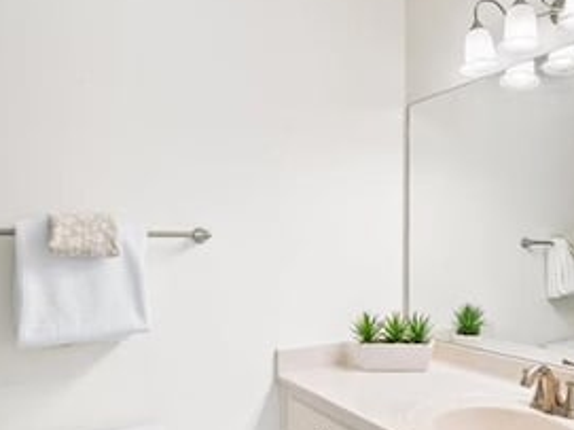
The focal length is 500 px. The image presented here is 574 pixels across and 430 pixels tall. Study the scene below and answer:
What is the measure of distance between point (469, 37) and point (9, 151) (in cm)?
139

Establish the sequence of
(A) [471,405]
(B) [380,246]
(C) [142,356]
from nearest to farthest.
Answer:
(A) [471,405] < (C) [142,356] < (B) [380,246]

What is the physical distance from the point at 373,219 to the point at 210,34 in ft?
2.77

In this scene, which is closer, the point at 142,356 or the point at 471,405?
the point at 471,405

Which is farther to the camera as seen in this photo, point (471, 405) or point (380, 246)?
point (380, 246)

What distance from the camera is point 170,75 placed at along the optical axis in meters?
1.73

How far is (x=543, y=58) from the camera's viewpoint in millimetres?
1516

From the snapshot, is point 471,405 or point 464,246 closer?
point 471,405

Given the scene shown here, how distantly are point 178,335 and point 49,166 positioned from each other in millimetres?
581

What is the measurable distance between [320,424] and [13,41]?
4.35ft

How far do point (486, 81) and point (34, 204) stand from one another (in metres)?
1.45

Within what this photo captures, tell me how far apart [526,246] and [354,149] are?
0.76 metres

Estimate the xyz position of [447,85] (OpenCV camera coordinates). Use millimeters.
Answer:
(635, -498, 1880)

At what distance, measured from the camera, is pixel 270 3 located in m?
1.88

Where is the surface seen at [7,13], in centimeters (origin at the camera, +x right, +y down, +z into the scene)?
(-66, -51, 160)

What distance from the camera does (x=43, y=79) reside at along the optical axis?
1.62 meters

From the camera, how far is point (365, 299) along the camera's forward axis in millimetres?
1962

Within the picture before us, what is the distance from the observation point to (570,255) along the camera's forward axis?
1419 mm

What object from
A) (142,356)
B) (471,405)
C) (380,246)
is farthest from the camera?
(380,246)

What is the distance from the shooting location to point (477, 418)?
1.28 metres

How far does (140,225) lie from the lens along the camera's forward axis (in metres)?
1.66

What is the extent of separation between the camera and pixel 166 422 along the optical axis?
164 centimetres

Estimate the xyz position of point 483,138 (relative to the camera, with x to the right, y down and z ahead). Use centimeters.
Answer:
(75, -29, 179)
